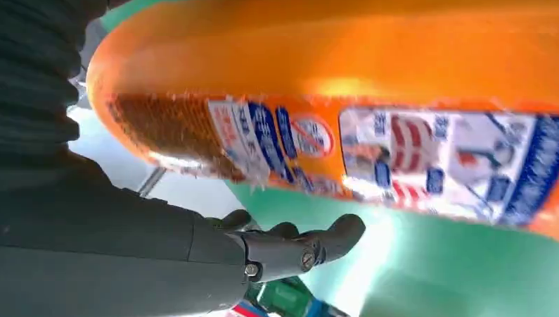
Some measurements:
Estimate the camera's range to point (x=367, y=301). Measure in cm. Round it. 51 cm
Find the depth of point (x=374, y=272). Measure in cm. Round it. 36 cm
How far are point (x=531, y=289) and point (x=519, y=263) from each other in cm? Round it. 4 cm
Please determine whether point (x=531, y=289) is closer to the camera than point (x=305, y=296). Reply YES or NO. YES
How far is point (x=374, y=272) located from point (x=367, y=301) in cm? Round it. 19 cm
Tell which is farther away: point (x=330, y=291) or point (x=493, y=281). Point (x=330, y=291)
